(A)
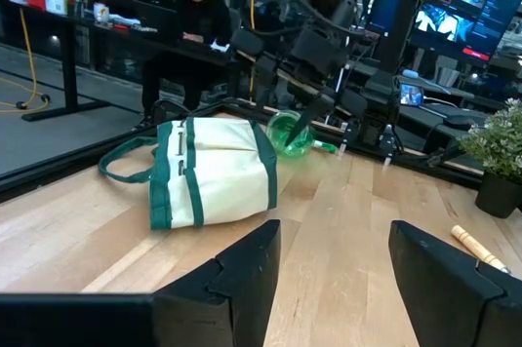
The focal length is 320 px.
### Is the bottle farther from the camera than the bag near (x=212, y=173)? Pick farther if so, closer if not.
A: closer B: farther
B

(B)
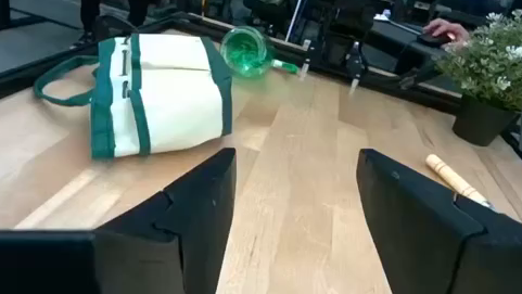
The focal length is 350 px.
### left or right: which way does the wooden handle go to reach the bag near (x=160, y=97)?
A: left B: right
A

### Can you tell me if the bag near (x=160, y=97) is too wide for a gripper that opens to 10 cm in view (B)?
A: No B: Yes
B

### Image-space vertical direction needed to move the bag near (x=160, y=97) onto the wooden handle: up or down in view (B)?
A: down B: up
A

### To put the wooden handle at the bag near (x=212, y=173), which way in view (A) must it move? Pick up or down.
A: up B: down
A

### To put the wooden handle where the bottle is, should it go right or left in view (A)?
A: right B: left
B

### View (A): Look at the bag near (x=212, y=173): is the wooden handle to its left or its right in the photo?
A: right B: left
A

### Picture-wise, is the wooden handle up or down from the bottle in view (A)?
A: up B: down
B

